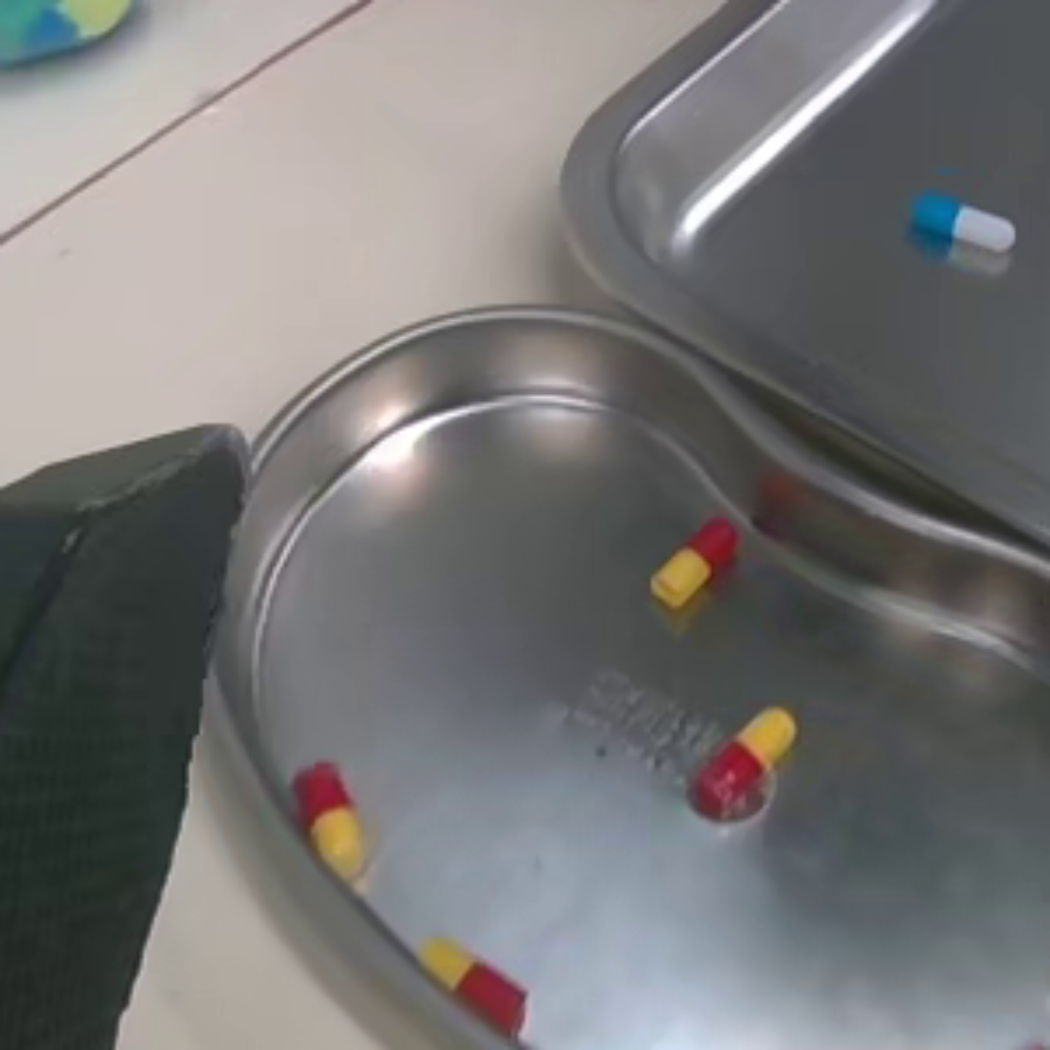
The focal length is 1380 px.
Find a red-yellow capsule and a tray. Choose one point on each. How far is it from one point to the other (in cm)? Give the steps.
Red-yellow capsule: pixel (491, 992), depth ~ 20.2 cm
Tray: pixel (761, 992), depth ~ 20.5 cm
Difference in the image plane ~ 4.0 cm
Depth difference = 20.5 - 20.2 = 0.3 cm
Total distance = sqrt(difference in the image plane**2 + depth difference**2) = sqrt(4.0**2 + 0.3**2) = 4.0 cm
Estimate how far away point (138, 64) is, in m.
0.362
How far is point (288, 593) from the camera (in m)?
0.250
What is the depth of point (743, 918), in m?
0.212
